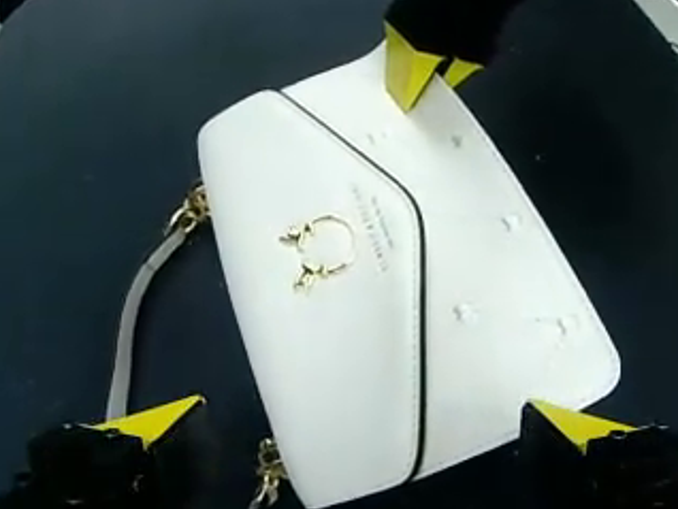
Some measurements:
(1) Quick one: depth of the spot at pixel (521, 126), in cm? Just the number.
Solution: 24.5
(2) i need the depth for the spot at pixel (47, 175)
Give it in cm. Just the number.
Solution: 31.7
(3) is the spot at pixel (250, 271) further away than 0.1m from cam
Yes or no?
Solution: yes
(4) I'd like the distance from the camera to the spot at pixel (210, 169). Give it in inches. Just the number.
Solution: 8.5
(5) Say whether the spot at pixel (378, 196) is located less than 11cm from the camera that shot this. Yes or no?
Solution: no
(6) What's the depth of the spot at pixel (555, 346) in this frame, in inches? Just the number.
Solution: 5.8
